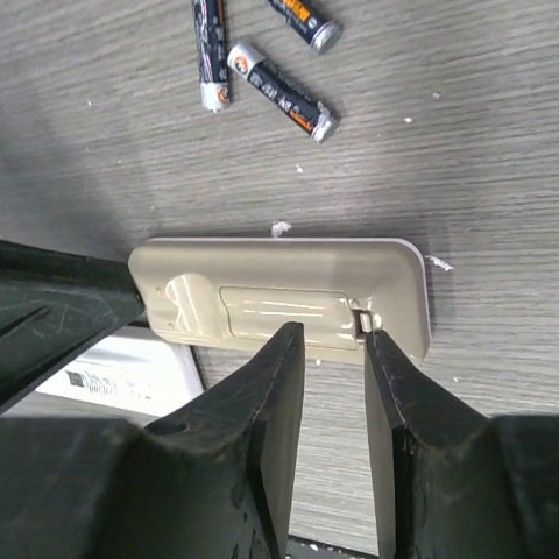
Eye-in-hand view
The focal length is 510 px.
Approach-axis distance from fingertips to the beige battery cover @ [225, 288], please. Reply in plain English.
The fingertips would draw level with the beige battery cover @ [225, 288] after a forward move of 1.7 in.
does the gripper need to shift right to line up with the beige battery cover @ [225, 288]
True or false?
false
